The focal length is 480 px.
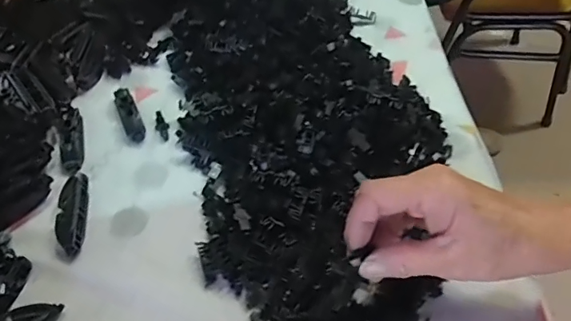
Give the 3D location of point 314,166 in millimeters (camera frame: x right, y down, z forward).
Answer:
(25, 5, 413)

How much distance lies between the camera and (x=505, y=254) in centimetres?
27.7

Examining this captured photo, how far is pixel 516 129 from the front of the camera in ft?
4.078

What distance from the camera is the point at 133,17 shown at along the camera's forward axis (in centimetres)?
57.2

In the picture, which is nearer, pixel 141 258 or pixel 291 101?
pixel 141 258

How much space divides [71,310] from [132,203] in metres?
0.103

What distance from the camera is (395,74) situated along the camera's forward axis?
1.680 feet

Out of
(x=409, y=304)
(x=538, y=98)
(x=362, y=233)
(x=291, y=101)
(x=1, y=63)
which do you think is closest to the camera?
(x=362, y=233)

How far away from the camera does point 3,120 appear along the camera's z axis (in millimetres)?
440

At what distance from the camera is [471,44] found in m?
1.103

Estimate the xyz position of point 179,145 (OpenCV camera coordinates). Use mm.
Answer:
(-102, -14, 459)

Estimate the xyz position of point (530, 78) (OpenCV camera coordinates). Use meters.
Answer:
(0.589, -0.197, 1.150)

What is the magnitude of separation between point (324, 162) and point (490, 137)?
97.5cm

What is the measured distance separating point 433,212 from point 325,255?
11.1 cm

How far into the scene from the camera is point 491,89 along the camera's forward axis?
3.848 feet

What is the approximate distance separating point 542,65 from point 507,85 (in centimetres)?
8.7

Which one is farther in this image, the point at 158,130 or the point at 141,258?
the point at 158,130

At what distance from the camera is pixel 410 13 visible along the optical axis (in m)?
0.591

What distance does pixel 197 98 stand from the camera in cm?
48.2

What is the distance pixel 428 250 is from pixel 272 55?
273 millimetres

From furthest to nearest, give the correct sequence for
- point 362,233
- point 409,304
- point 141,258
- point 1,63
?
point 1,63, point 141,258, point 409,304, point 362,233

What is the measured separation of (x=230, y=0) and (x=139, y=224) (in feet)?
0.927

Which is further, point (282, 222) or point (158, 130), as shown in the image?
point (158, 130)
